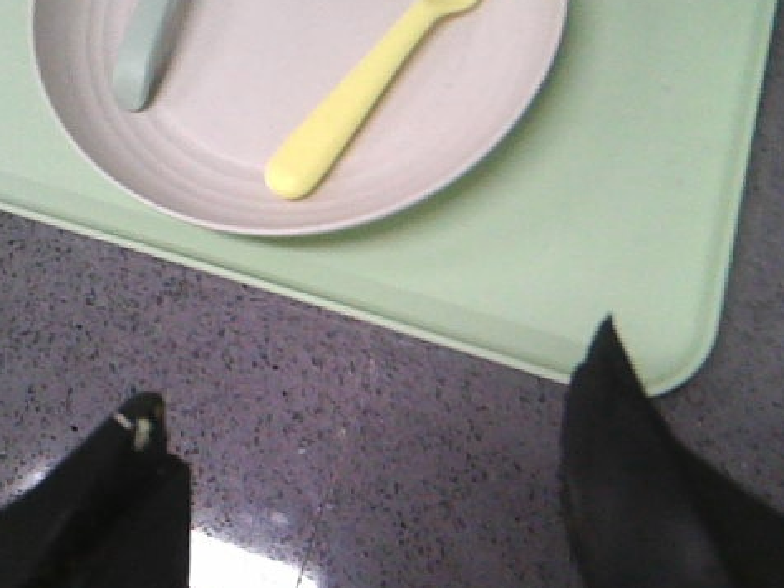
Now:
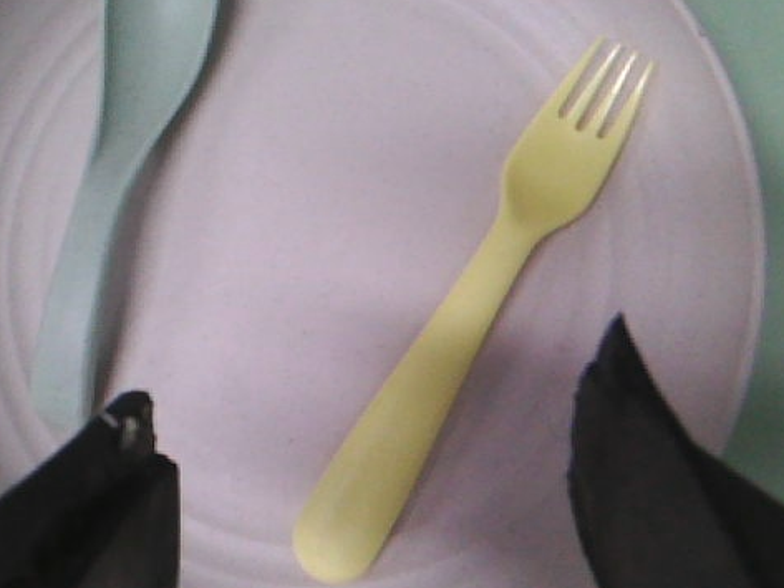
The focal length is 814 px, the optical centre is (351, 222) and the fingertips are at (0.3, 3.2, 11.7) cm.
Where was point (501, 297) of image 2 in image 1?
[410, 47]
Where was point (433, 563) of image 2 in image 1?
[349, 196]
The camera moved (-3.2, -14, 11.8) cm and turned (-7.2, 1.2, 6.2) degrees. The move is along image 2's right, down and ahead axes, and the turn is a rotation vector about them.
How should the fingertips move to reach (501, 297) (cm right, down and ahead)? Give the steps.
Same point in image 1: (410, 47)
Lens distortion: small
Without the rotation = (410, 47) rotated by (7.2, -1.2, -6.2) degrees = (369, -68)
Parallax in y = -68 - 297 = -365 px
Pixels from centre = -68 - 222 = -290 px
Depth = (focal length · move down - pixels from centre · move ahead) / parallax = (814 · (-14) - (-290) · 11.8) / (-365) = (-11396 - (-3422)) / (-365) = -7974 / (-365) = 21.8 cm
Right of the camera = (x - centre x) · depth / focal length = (501 - 351) · 21.8 / 814 = 4.0 cm
Down from the camera = (y - centre y) · depth / focal length = (297 - 222) · 21.8 / 814 = 2.0 cm
From the fingertips = (right, down, depth) - fingertips = (4.0, 2.0, 21.8) - (0.3, 3.2, 11.7) = (3.7, -1.2, 10.1) cm
Would closing now pinch that exact spot? no
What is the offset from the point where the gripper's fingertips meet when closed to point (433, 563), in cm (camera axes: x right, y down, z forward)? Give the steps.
Same point in image 1: (349, 196)
Lens distortion: small
Without the rotation = (349, 196) rotated by (7.2, -1.2, -6.2) degrees = (323, 94)
Parallax in y = 94 - 563 = -469 px
Pixels from centre = 94 - 222 = -128 px
Depth = (focal length · move down - pixels from centre · move ahead) / parallax = (814 · (-14) - (-128) · 11.8) / (-469) = (-11396 - (-1510.4)) / (-469) = -9885.6 / (-469) = 21.1 cm
Right of the camera = (x - centre x) · depth / focal length = (433 - 351) · 21.1 / 814 = 2.1 cm
Down from the camera = (y - centre y) · depth / focal length = (563 - 222) · 21.1 / 814 = 8.8 cm
From the fingertips = (right, down, depth) - fingertips = (2.1, 8.8, 21.1) - (0.3, 3.2, 11.7) = (1.8, 5.6, 9.4) cm
Would closing now pinch that exact spot? no
